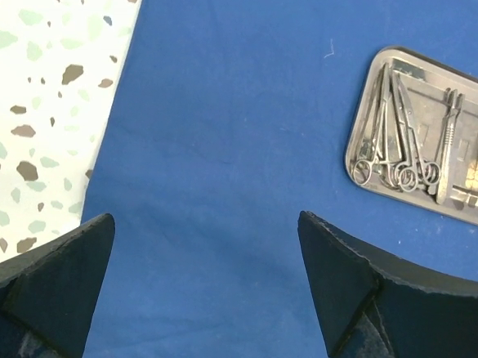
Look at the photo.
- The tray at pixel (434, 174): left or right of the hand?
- Right
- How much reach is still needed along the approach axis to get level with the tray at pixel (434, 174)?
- Around 15.8 centimetres
